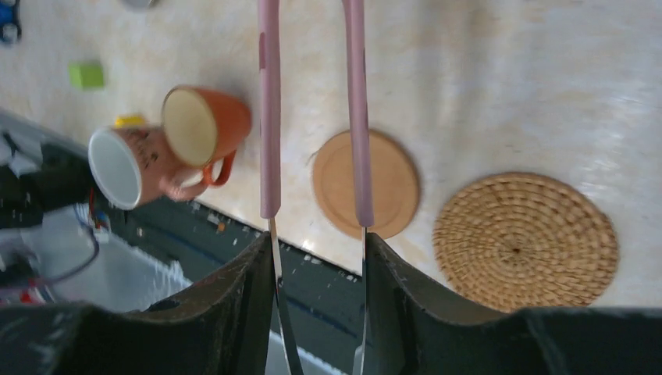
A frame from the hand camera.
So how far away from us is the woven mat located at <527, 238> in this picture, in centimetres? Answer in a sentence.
The distance from the camera to the woven mat located at <527, 238> is 21.7 centimetres.

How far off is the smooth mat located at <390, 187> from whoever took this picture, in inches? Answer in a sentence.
The camera is separated from the smooth mat located at <390, 187> by 10.0 inches.

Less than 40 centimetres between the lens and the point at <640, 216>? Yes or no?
Yes.

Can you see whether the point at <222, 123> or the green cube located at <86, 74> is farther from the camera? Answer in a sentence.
Comparing the green cube located at <86, 74> and the point at <222, 123>, the more distant object is the green cube located at <86, 74>.

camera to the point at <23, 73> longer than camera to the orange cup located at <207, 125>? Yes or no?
Yes.

